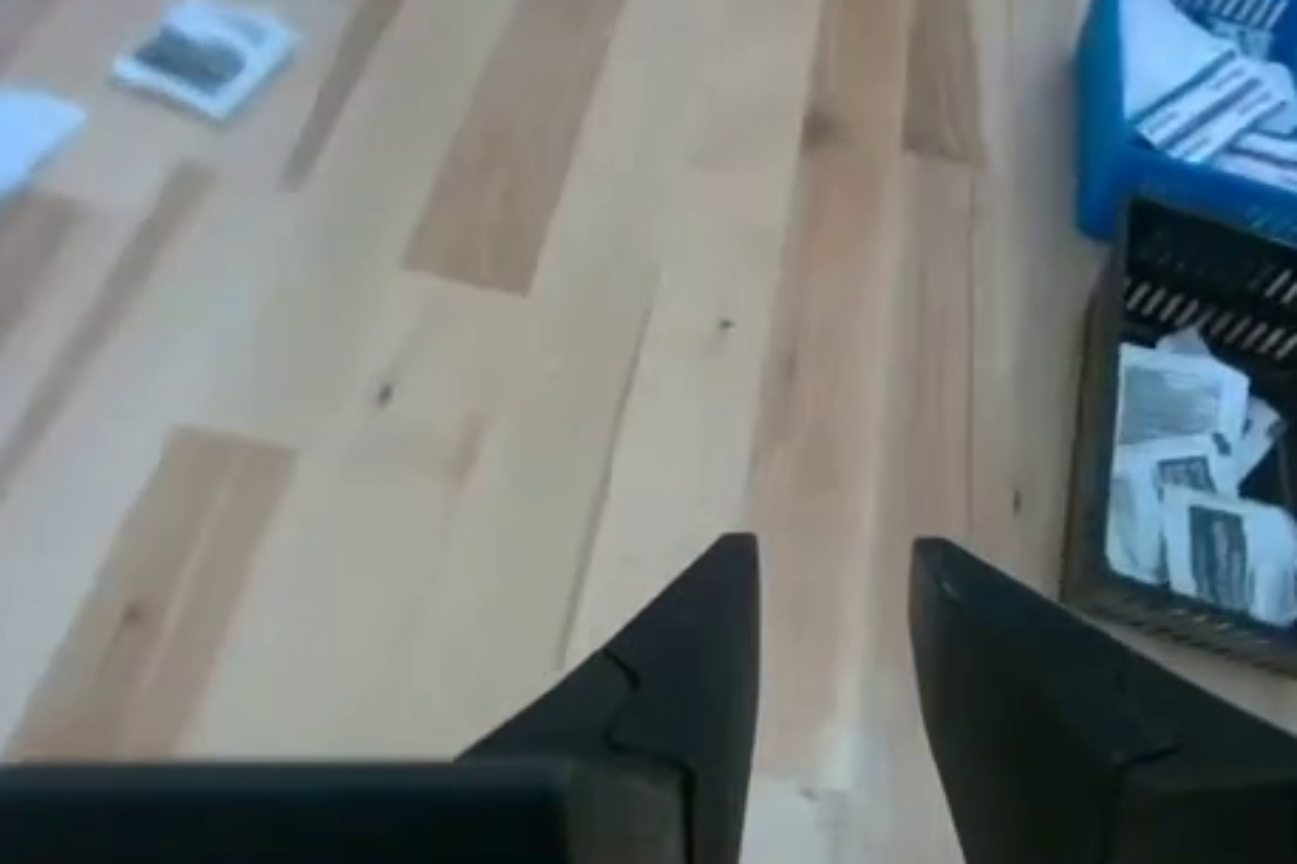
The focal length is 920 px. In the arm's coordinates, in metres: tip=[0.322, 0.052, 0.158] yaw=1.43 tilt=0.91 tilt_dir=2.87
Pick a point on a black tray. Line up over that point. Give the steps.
Black tray: pixel (1272, 454)
Where the gripper would land: (685, 798)
Error right in the picture ~ 0.210 m
Error up in the picture ~ 0.123 m
Picture right, in the arm's axes = (cos(yaw), sin(yaw)) = (cos(1.43), sin(1.43)) = (0.140, 0.990)
Picture up, in the arm's axes = (-sin(yaw), cos(yaw)) = (-0.990, 0.140)
Move = error right * picture right + error up * picture up = 0.210 * (0.140, 0.990) + 0.123 * (-0.990, 0.140) = (-0.092, 0.225) m
New position = tip + move = (0.322, 0.052) + (-0.092, 0.225) = (0.230, 0.277) m
Distance to move = sqrt((-0.092)**2 + 0.225**2) = 0.243 m
Lined up already (within 0.02 m)? 0.243 >= 0.02, so no
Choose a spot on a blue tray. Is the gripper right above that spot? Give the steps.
Blue tray: pixel (1230, 83)
Where the gripper would land: (685, 798)
Error right in the picture ~ 0.211 m
Error up in the picture ~ 0.278 m
Picture right, in the arm's axes = (cos(yaw), sin(yaw)) = (cos(1.43), sin(1.43)) = (0.140, 0.990)
Picture up, in the arm's axes = (-sin(yaw), cos(yaw)) = (-0.990, 0.140)
Move = error right * picture right + error up * picture up = 0.211 * (0.140, 0.990) + 0.278 * (-0.990, 0.140) = (-0.246, 0.248) m
New position = tip + move = (0.322, 0.052) + (-0.246, 0.248) = (0.076, 0.300) m
Distance to move = sqrt((-0.246)**2 + 0.248**2) = 0.349 m
Lined up (within 0.02 m)? 0.349 >= 0.02, so no
